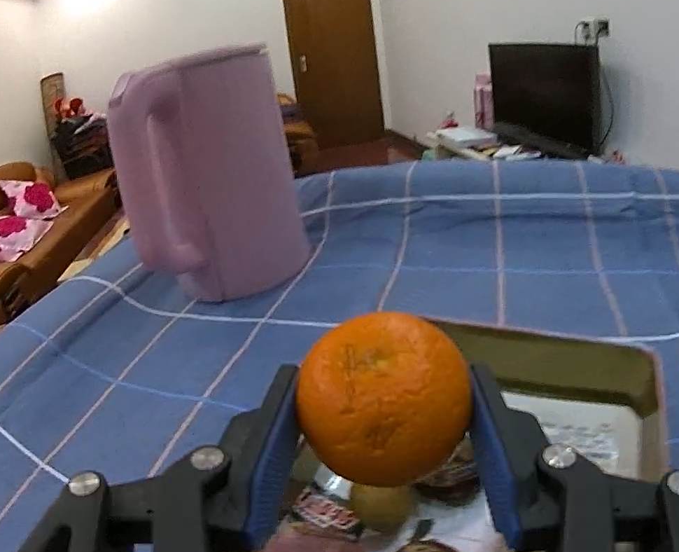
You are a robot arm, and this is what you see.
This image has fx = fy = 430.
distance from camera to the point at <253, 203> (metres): 0.355
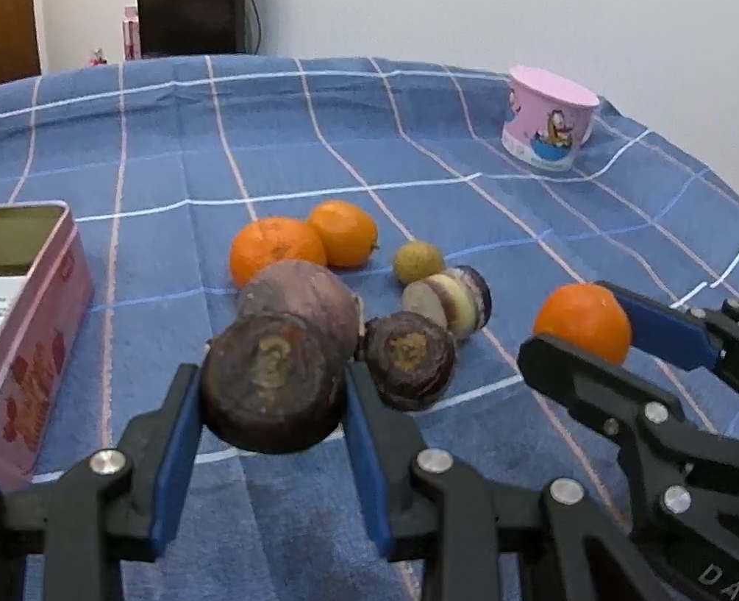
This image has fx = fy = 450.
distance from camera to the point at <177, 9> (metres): 1.437
